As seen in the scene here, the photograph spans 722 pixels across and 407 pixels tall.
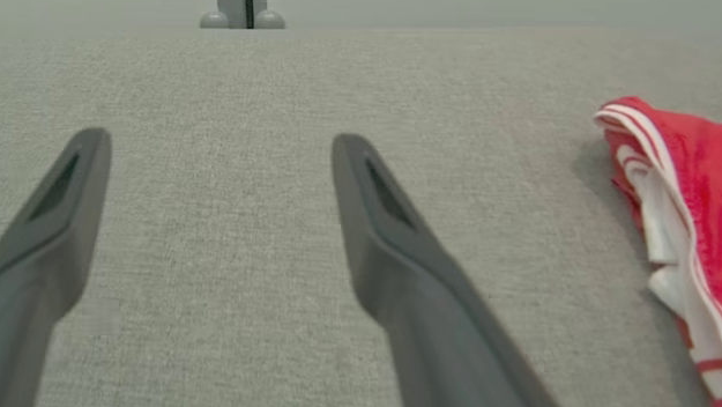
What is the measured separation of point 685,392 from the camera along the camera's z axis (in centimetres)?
22.3

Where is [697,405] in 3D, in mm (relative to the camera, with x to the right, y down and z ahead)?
(107, 64, 221)

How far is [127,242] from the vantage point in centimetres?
23.6

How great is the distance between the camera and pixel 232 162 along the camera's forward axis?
28.0cm

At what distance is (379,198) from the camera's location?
9.7 cm

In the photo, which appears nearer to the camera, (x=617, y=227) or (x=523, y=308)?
(x=523, y=308)

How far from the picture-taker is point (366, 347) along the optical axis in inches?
8.58

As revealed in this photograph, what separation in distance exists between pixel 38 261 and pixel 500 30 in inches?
16.07

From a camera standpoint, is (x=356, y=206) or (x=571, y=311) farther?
(x=571, y=311)

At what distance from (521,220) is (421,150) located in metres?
0.06

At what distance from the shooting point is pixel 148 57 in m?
0.36

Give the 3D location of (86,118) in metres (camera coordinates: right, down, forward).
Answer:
(-0.156, -0.047, 0.300)

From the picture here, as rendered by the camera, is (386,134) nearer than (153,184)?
No

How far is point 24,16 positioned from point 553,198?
70.0cm

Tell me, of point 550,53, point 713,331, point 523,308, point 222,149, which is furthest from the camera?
point 550,53

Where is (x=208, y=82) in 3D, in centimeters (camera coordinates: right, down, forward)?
(-9.3, -7.4, 33.9)

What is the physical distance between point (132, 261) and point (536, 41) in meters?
0.32

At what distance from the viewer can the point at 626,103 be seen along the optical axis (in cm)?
28.5

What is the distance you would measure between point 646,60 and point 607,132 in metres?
0.14

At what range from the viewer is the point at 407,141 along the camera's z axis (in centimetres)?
30.6

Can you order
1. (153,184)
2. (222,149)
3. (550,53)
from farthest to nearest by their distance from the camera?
(550,53), (222,149), (153,184)

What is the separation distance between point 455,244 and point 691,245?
0.08m

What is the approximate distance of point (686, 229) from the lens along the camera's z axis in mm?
244
